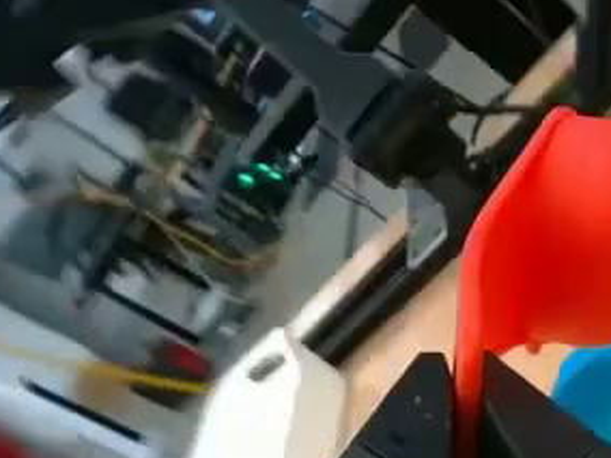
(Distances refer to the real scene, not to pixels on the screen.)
The segment joining the point at column 203, row 362 and the point at column 147, row 196 has a length of 1.13 metres.
The segment joining the point at column 545, row 177 and the point at column 171, row 323 has a length of 4.48 metres.
The segment joining the point at column 140, row 345 and the point at column 278, row 209 has a length of 1.27 metres.
In this image, the depth of the point at column 147, row 196 is roughly 4.68 metres.
From the look of it, the point at column 171, row 323 is 4.48 metres from the camera.
Along the camera's viewing axis, the point at column 545, row 177 is 0.12 metres out.
The z-distance from the camera to the point at column 278, row 349 is 0.67 metres.
